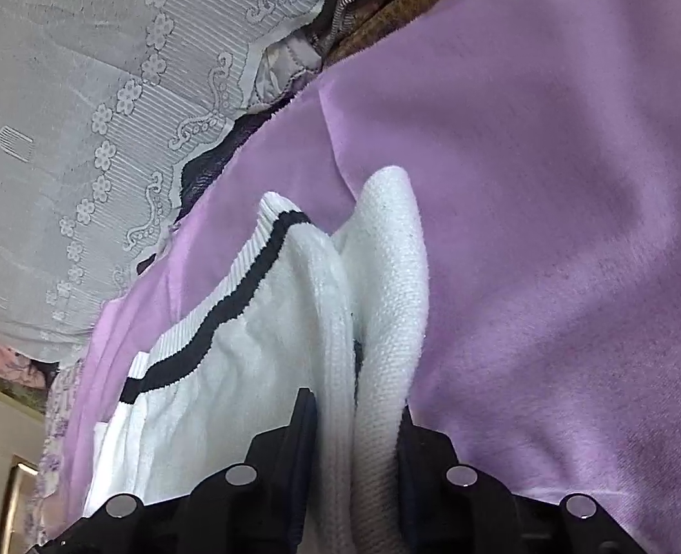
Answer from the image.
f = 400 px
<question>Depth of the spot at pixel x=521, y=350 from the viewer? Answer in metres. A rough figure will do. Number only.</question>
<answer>0.11</answer>
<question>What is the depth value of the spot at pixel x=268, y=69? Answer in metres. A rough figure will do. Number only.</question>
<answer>0.44</answer>
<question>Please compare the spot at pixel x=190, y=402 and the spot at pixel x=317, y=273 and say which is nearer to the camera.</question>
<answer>spot at pixel x=317, y=273</answer>
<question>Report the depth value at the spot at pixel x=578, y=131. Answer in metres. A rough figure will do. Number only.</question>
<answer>0.11</answer>
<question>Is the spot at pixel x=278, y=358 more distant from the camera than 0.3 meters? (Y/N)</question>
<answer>N</answer>
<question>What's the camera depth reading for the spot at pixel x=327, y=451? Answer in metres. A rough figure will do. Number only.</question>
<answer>0.10</answer>
